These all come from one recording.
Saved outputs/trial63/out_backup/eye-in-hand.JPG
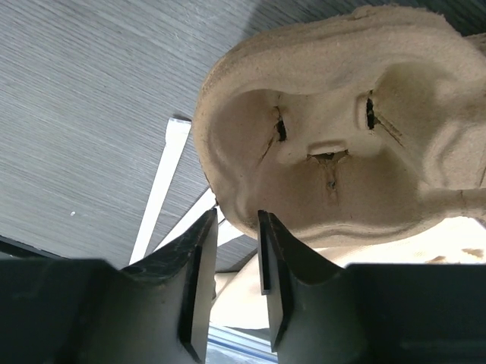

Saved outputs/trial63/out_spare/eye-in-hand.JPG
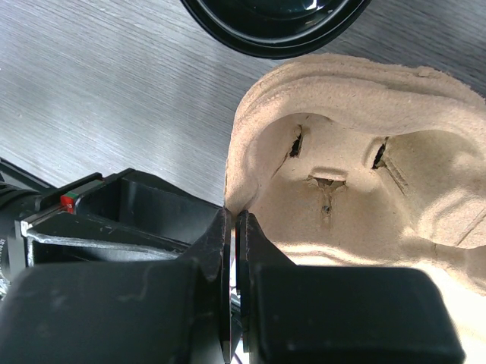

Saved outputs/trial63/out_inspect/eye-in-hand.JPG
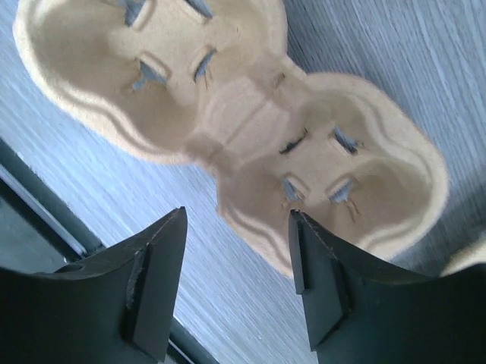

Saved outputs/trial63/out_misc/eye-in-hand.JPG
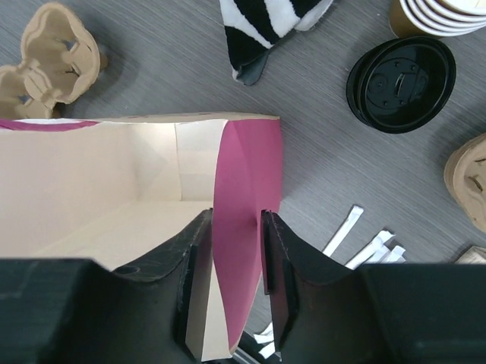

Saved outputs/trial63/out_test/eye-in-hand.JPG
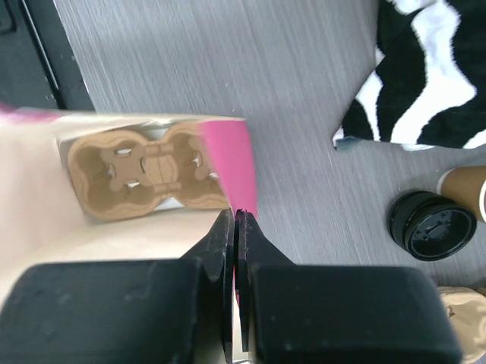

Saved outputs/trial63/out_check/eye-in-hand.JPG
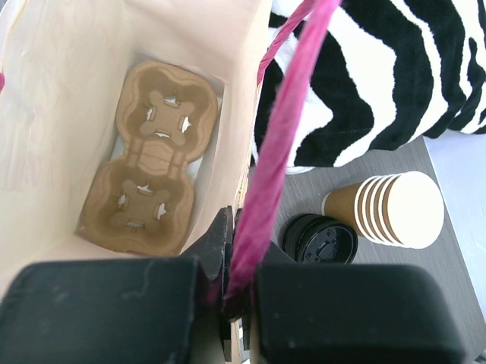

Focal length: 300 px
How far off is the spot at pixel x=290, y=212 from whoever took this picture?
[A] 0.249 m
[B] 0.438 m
B

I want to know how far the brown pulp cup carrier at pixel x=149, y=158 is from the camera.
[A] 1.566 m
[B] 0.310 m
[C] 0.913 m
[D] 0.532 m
B

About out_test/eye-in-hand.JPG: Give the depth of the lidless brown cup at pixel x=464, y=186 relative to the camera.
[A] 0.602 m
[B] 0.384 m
B

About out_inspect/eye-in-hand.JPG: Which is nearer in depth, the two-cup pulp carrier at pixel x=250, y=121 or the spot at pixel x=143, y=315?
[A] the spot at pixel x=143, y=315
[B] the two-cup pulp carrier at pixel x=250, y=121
A

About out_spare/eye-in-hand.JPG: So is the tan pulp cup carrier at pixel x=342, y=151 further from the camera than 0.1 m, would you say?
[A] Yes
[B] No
A

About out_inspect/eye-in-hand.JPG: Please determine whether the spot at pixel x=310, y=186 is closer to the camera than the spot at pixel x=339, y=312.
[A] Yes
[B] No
B

